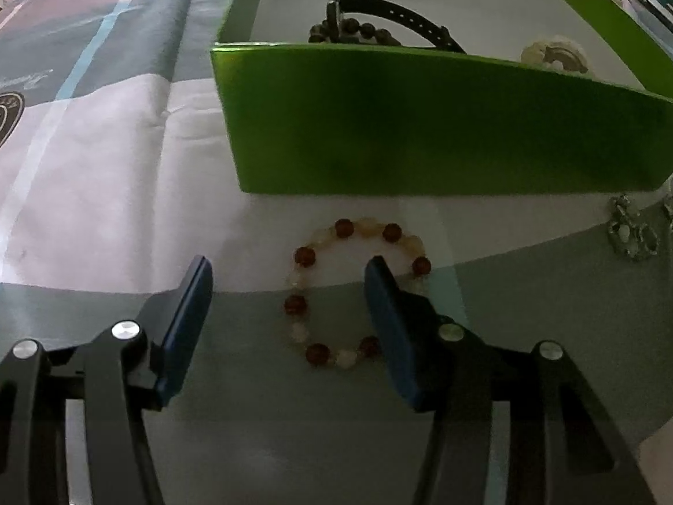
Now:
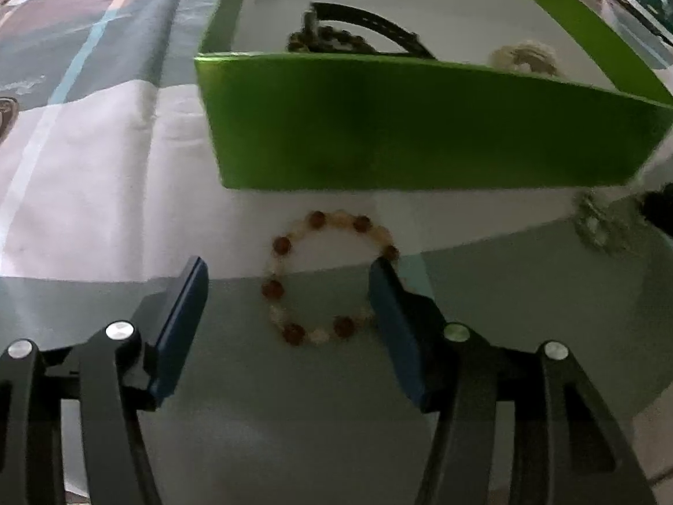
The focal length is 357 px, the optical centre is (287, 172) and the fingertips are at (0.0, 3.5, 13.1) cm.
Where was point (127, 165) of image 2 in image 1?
[137, 165]
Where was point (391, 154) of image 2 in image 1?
[416, 156]
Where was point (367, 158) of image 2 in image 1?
[388, 159]
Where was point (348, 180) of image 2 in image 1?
[374, 185]
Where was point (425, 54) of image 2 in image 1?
[455, 48]
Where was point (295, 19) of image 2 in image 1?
[317, 10]
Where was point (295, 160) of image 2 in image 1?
[314, 160]
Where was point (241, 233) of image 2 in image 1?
[259, 241]
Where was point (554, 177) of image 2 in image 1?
[584, 182]
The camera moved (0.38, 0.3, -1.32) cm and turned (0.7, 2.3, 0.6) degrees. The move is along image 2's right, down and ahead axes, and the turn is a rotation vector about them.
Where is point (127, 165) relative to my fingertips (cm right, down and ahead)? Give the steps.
In image 1: (137, 165)
Lens distortion: small
Corrected for the turn = (137, 165) rotated by (-0.7, -2.3, -0.6) degrees = (120, 171)
Parallax in x = 120 - 127 = -7 px, too small to triangulate
Depth by eye ≈ 17.6 cm
Right of the camera ≈ -8.5 cm
Down from the camera ≈ -0.4 cm
From the fingertips = (right, down, depth) - fingertips = (-8.5, -0.4, 17.6) - (0.0, 3.5, 13.1) = (-8.5, -3.9, 4.5) cm
Between the fingers? no
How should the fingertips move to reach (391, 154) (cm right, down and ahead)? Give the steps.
In image 1: (416, 156)
Lens distortion: too large to triangulate
Depth by eye ≈ 14.5 cm
Right of the camera ≈ 4.4 cm
Down from the camera ≈ -0.7 cm
From the fingertips = (right, down, depth) - fingertips = (4.4, -0.7, 14.5) - (0.0, 3.5, 13.1) = (4.4, -4.2, 1.4) cm
Between the fingers? no
